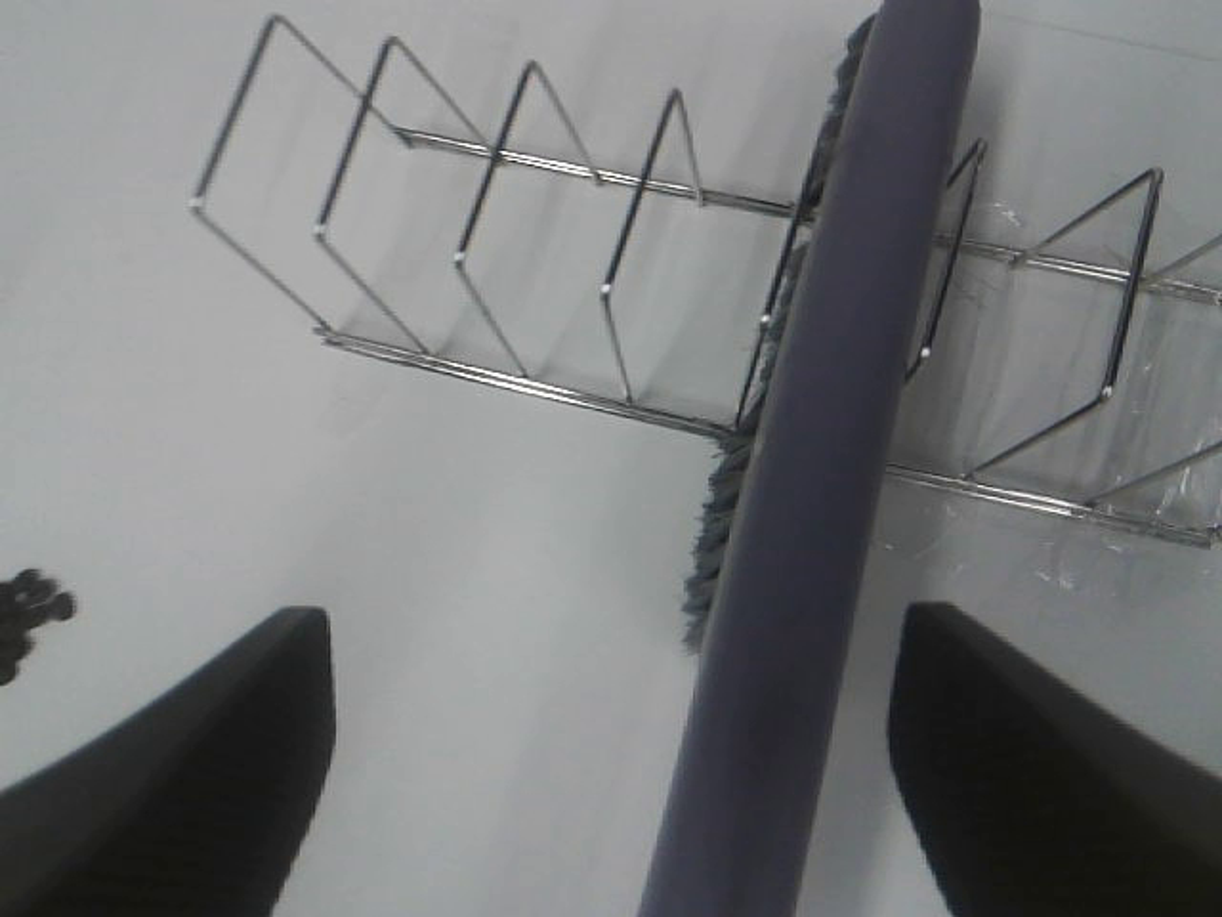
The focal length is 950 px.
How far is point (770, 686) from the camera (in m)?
0.189
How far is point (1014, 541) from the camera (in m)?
0.303
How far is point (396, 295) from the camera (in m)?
0.339
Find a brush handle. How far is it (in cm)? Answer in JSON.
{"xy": [749, 772], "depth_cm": 18.3}
